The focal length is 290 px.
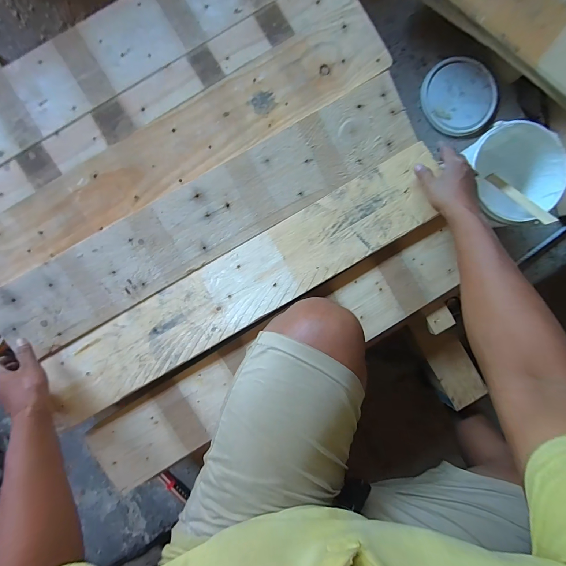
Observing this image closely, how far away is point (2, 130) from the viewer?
0.500m

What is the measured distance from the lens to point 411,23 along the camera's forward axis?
2.363 ft

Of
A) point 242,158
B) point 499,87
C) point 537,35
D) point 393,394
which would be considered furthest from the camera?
point 393,394

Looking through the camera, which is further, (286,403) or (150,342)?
(150,342)

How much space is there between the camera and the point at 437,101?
2.325ft

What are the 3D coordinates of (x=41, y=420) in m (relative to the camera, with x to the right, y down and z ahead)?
(-0.342, 0.194, 0.416)

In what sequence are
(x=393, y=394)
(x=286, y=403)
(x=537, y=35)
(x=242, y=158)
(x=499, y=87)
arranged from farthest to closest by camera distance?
1. (x=393, y=394)
2. (x=499, y=87)
3. (x=537, y=35)
4. (x=242, y=158)
5. (x=286, y=403)

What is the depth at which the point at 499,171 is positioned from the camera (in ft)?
2.095

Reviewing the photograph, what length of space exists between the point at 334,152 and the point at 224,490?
0.535 meters

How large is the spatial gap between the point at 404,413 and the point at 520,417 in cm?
78.0

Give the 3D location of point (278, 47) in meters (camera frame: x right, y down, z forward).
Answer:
(-0.008, -0.421, 0.524)

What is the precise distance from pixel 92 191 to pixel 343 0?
1.838ft

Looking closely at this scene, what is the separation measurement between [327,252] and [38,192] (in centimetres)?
51.3

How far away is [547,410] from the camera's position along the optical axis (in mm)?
287

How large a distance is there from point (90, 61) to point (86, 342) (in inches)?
19.03

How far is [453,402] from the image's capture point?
671 millimetres

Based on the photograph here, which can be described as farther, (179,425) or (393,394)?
(393,394)

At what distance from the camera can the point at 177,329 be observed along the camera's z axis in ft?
1.668

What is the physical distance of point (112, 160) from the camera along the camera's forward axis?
0.512 m

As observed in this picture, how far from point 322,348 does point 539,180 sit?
0.606 metres

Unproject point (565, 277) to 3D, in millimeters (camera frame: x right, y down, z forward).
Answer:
(1137, -21, 1183)

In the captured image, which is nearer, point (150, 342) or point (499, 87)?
point (150, 342)

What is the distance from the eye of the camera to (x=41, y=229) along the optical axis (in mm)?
508
